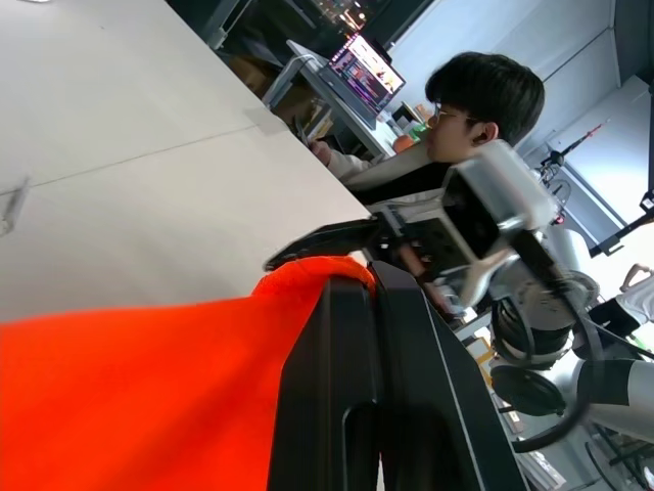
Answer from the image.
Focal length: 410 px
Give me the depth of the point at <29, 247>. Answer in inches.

about 9.7 inches

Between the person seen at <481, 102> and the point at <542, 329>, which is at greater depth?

the person seen at <481, 102>

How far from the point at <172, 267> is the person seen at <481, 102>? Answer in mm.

about 734 millimetres

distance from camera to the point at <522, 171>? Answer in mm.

about 203 millimetres

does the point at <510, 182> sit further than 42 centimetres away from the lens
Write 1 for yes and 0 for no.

0

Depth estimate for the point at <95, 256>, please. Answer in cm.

about 27.7 centimetres

